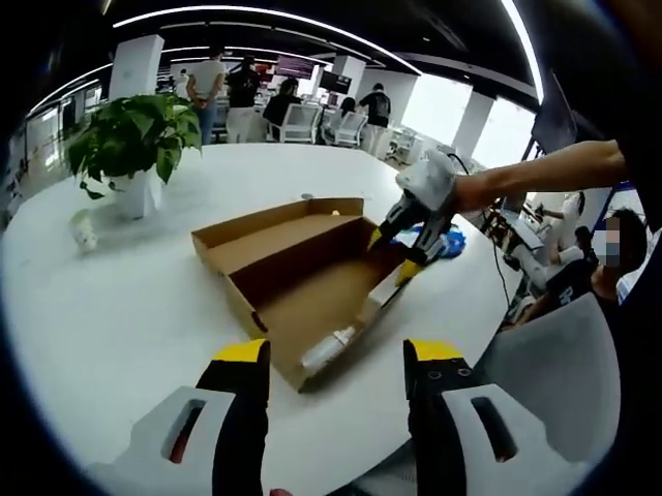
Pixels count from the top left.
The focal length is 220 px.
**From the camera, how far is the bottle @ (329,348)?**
Roughly 26.6 cm

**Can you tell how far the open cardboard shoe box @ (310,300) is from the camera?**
Roughly 35.2 cm

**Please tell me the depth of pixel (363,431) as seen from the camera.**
Roughly 20.6 cm

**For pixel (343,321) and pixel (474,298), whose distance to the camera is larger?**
Pixel (474,298)

